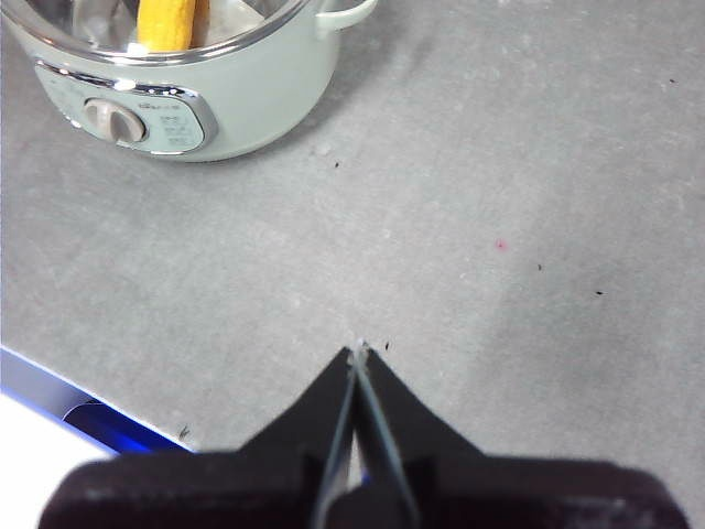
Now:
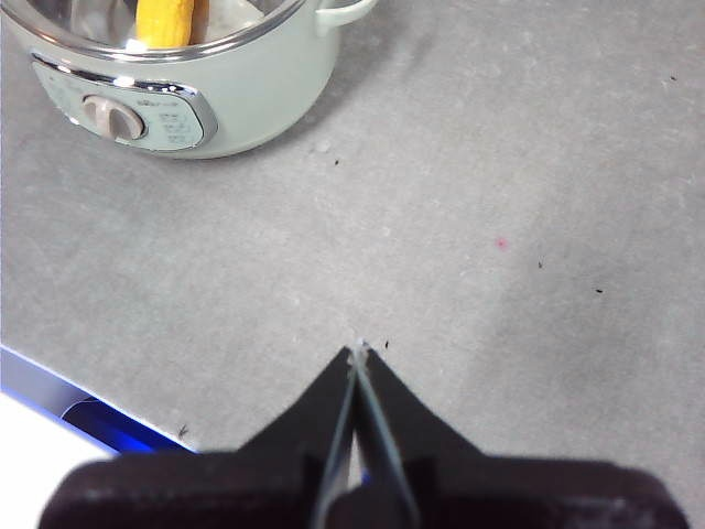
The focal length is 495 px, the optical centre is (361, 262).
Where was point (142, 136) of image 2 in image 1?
[143, 138]
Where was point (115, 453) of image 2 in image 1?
[115, 454]
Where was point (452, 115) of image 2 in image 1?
[451, 117]
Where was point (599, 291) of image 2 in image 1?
[599, 293]
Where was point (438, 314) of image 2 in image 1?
[438, 316]
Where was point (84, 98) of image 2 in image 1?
[85, 101]
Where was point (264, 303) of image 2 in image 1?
[265, 305]
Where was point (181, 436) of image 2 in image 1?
[181, 437]
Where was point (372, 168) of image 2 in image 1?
[372, 170]
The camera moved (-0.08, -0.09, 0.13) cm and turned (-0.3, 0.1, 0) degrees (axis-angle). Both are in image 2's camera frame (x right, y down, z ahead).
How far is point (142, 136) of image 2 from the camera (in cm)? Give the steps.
In image 1: (143, 138)
Lens distortion: small
With the camera's turn undone = (143, 138) rotated by (0.3, -0.1, 0) degrees = (142, 135)
Shift in y = 135 - 136 = -1 px, too small to triangulate
Estimated depth ≈ 35.5 cm
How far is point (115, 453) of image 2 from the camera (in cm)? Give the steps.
In image 1: (115, 454)
Lens distortion: small
With the camera's turn undone = (115, 454) rotated by (0.3, -0.1, 0) degrees = (114, 451)
Shift in y = 451 - 453 = -2 px, too small to triangulate
Estimated depth ≈ 35.7 cm
